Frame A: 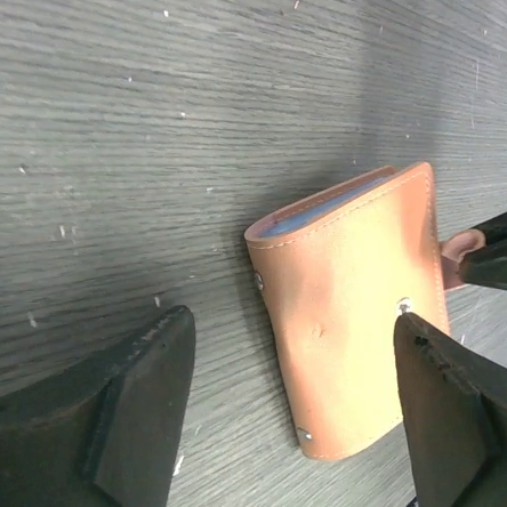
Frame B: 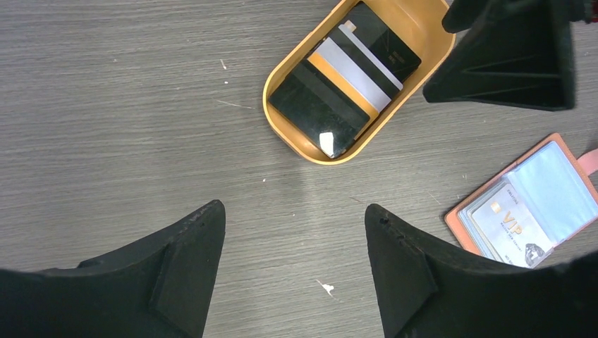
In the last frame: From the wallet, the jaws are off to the left as seen in the photo.
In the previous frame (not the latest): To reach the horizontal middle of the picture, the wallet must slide left.
